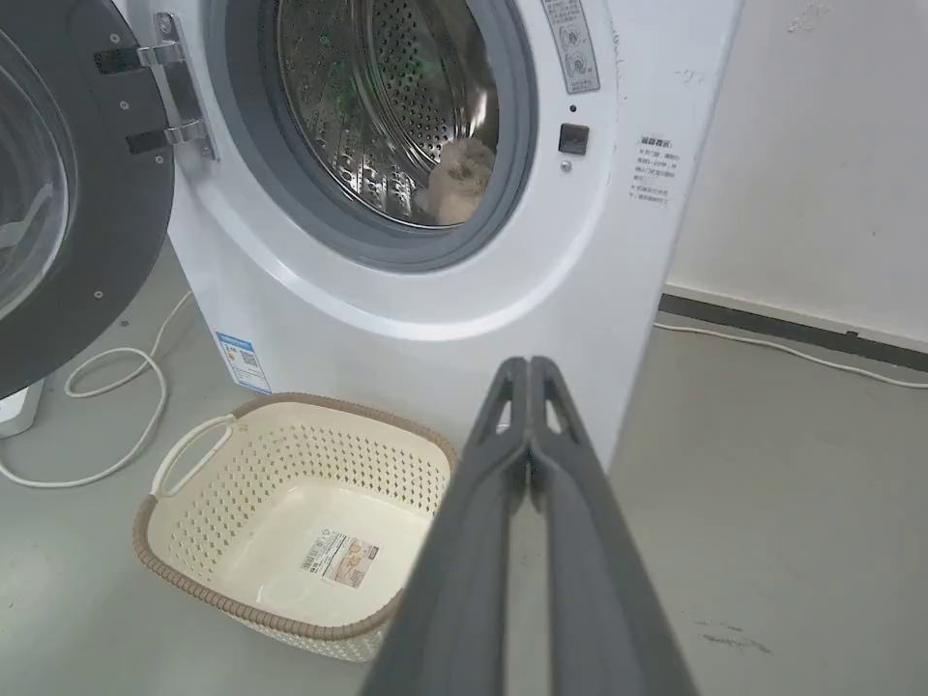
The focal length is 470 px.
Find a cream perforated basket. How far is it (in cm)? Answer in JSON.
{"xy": [280, 533], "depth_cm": 60.7}
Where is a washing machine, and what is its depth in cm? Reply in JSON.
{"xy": [405, 162], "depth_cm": 82.4}
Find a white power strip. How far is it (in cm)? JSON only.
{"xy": [1, 419], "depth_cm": 69.9}
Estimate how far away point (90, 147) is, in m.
0.417
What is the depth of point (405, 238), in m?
0.562
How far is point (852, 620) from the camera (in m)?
0.557
